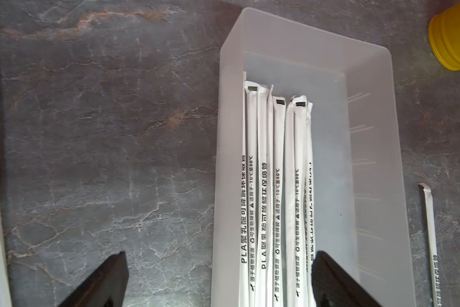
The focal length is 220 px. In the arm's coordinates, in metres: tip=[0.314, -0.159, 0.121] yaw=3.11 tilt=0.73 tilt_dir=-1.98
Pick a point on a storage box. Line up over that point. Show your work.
Storage box: pixel (327, 66)
Spot straight below the gripper: (177, 222)
Gap right in the image ~ 0.174 m
Gap up in the image ~ 0.162 m
Image right, in the arm's axes = (cos(yaw), sin(yaw)) = (cos(3.11), sin(3.11)) = (-1.000, 0.032)
Image up, in the arm's axes = (-sin(yaw), cos(yaw)) = (-0.032, -1.000)
Move = gap right * image right + gap up * image up = 0.174 * (-1.000, 0.032) + 0.162 * (-0.032, -1.000) = (-0.179, -0.156) m
Target = tip + move = (0.314, -0.159) + (-0.179, -0.156) = (0.135, -0.315) m
Distance to move = sqrt((-0.179)**2 + (-0.156)**2) = 0.237 m
Lined up before moving (within 0.02 m)? 0.237 >= 0.02, so no
